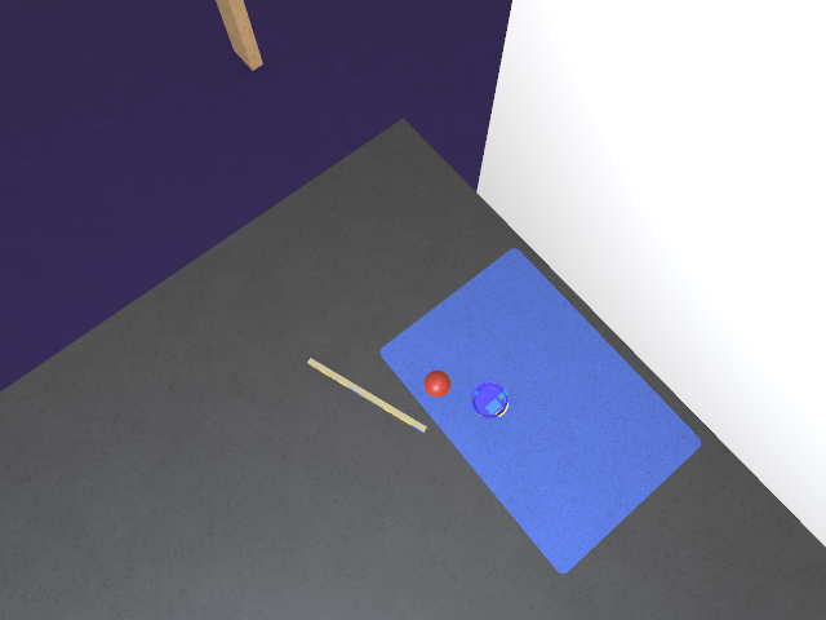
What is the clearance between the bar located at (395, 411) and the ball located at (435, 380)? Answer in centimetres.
4.4 centimetres.

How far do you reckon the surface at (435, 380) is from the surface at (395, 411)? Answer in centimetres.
8.1 centimetres.

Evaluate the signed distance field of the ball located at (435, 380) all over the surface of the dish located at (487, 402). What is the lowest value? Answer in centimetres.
3.5 centimetres.

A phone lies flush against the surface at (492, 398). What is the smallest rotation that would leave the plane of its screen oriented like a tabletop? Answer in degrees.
1 deg.

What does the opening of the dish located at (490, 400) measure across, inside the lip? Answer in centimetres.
5.5 centimetres.

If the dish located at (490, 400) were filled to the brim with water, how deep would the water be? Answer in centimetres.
1.6 centimetres.

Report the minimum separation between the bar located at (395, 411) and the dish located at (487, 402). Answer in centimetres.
7.7 centimetres.

